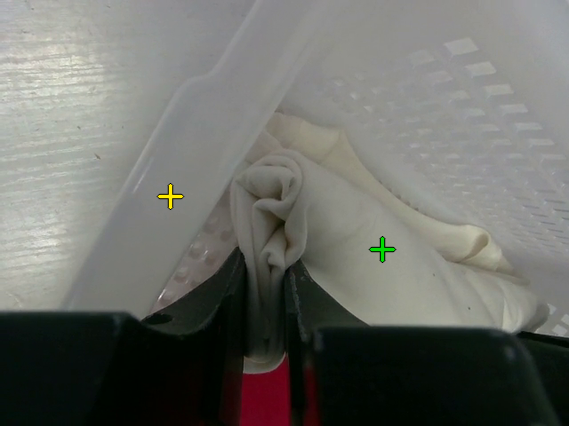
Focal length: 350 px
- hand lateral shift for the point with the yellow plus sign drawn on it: left: 0.05 metres
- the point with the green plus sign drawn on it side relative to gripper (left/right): right
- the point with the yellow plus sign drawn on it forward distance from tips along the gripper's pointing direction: 0.03 metres
